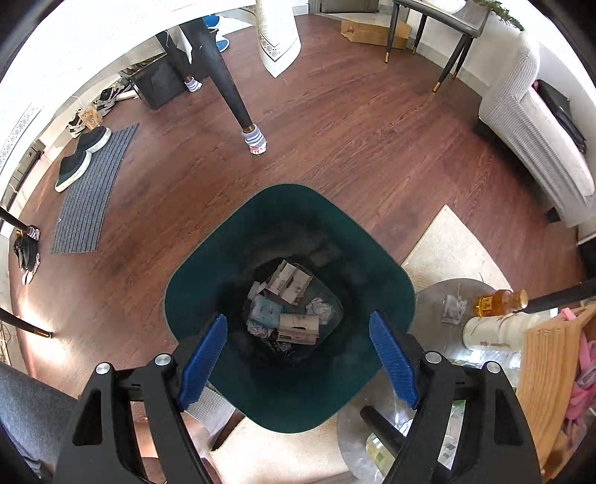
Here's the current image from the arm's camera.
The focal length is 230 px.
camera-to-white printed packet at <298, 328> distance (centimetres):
41.8
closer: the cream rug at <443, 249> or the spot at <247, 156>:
cream rug at <443, 249>
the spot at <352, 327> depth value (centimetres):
38.1
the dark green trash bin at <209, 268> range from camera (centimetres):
27.8
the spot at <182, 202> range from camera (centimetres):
56.6
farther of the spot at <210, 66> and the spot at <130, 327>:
spot at <130, 327>
